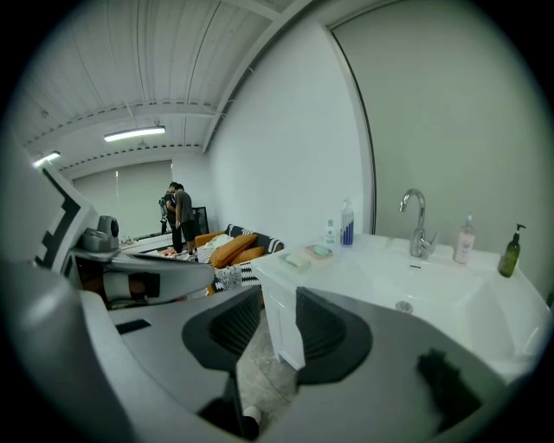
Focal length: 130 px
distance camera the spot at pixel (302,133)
31.1 in, roughly.

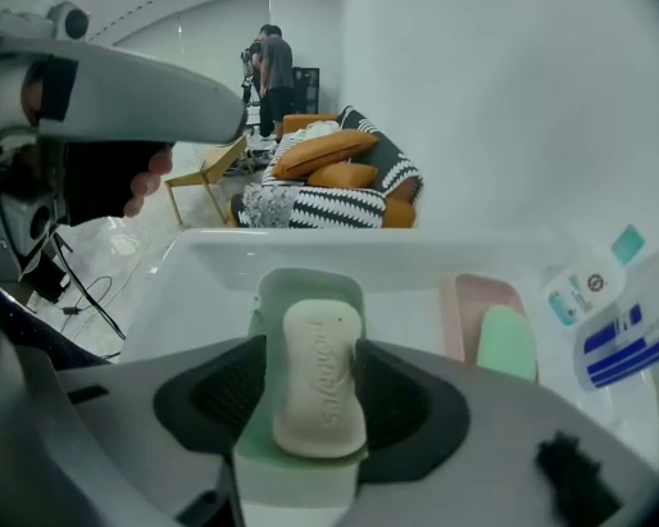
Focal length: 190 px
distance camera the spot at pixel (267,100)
65.3 in, roughly.

